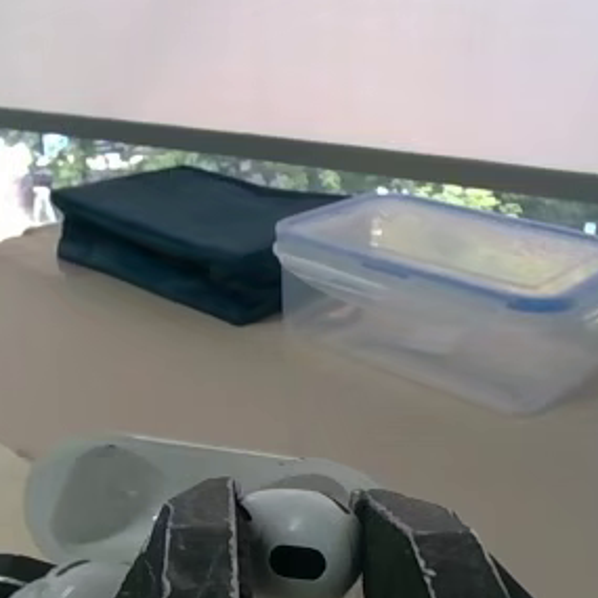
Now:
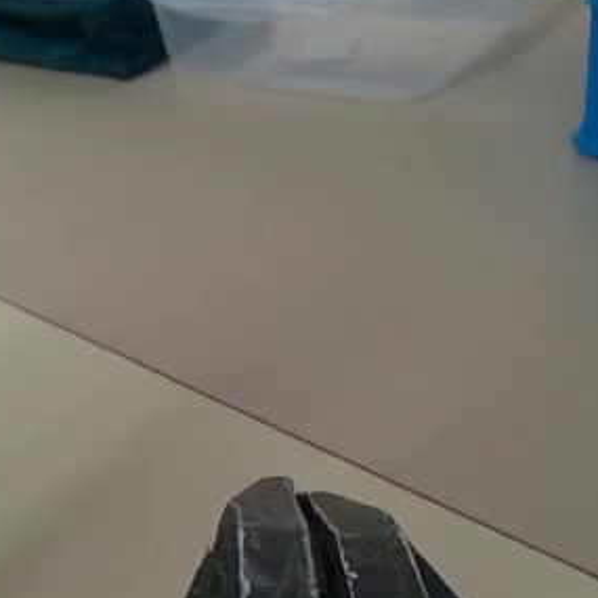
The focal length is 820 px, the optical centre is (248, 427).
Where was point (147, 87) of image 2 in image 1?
[257, 336]
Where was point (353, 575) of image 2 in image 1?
on the gripper
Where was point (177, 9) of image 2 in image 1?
[304, 280]
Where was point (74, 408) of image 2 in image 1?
out of view
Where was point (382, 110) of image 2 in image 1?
[488, 415]
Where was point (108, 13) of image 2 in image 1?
[238, 267]
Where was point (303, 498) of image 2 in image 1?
on the gripper
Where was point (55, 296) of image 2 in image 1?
hidden
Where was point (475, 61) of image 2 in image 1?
[570, 386]
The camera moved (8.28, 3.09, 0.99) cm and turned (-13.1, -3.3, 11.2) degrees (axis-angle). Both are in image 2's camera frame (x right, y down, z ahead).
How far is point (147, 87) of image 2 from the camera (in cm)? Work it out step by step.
Same point in image 1: (257, 336)
Lens distortion: small
Without the rotation = (257, 336) rotated by (13.1, 3.3, -11.2) degrees = (268, 134)
Parallax in x = 268 - 147 = 121 px
Pixels from centre = 268 - 248 = 20 px
Depth = (focal length * move right - pixels from centre * move ahead) / parallax = (820 * 8.28 - 20 * 0.99) / 121 = (6789.6 - 19.8) / 121 = 6769.8 / 121 = 55.9 cm
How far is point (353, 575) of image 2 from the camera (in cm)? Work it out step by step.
Same point in image 1: it moves with the camera, so can't triangulate
Depth by eye: about 7.1 cm
